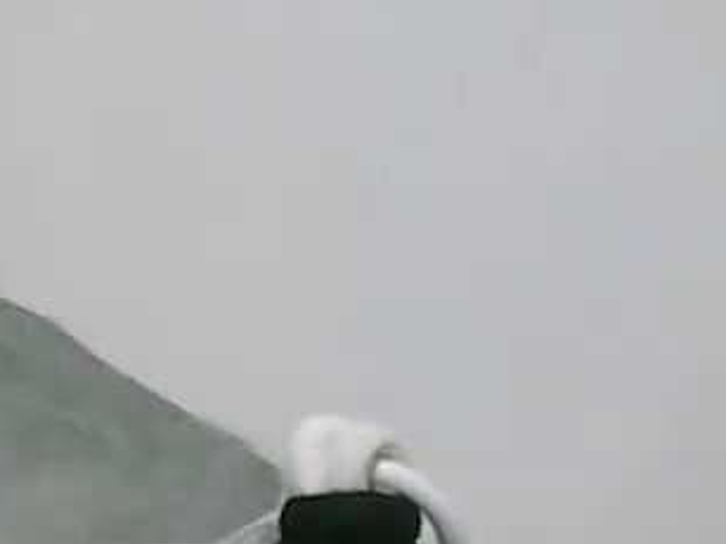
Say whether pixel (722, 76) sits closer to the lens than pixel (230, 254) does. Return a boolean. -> true
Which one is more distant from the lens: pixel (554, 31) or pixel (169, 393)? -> Pixel (169, 393) lies farther out.
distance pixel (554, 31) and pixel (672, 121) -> Straight line: 62 mm.
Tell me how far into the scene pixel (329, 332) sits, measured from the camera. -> 522 mm.
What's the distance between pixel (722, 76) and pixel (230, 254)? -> It comes to 242 mm.
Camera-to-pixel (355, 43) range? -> Maybe 488 mm.
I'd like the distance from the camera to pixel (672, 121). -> About 446 mm.
